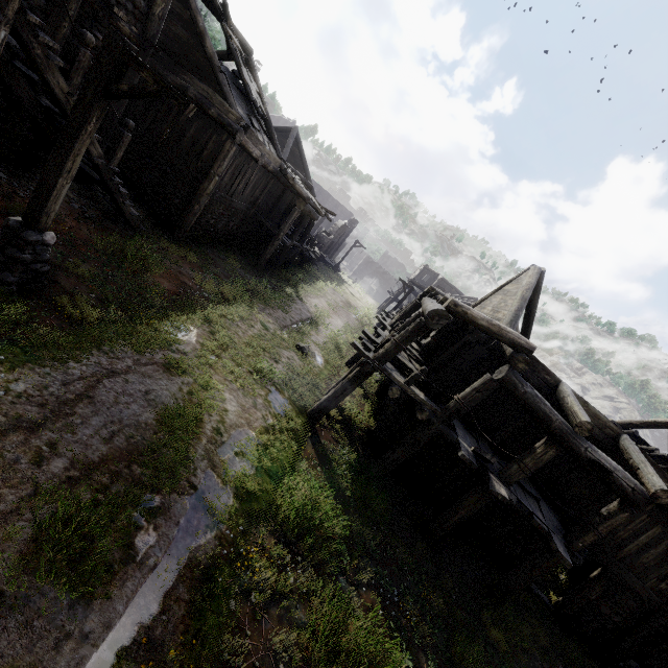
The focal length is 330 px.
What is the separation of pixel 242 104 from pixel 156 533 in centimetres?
1579

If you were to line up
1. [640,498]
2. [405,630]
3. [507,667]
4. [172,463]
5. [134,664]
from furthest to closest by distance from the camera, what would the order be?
[640,498], [507,667], [405,630], [172,463], [134,664]

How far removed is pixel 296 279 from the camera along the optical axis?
22203 mm

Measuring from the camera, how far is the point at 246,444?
7059mm

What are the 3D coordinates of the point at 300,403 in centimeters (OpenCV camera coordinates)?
(-102, 208, 1000)

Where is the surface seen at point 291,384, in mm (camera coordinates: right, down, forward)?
(-1358, 1626, 10727)

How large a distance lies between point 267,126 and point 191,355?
14.5 m

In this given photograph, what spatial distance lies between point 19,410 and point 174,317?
503 cm

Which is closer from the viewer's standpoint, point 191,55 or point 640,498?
point 640,498

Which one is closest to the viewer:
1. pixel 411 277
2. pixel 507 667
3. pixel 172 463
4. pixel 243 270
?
pixel 172 463

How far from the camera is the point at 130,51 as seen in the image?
514cm

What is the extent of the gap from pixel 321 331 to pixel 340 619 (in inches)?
517

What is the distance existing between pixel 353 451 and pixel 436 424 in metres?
2.95

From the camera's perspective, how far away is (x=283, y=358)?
11930 millimetres

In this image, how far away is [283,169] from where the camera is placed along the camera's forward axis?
58.5 ft

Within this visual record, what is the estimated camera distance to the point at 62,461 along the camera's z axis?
4.38 metres

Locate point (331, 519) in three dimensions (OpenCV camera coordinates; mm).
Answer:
(-56, 3967, 7152)

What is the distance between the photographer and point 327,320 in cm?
1995

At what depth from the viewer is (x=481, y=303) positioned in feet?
58.1

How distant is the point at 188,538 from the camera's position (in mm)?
4688

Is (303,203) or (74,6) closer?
(74,6)

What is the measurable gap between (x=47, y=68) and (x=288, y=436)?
9.27 meters

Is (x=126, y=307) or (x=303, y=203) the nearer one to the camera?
(x=126, y=307)
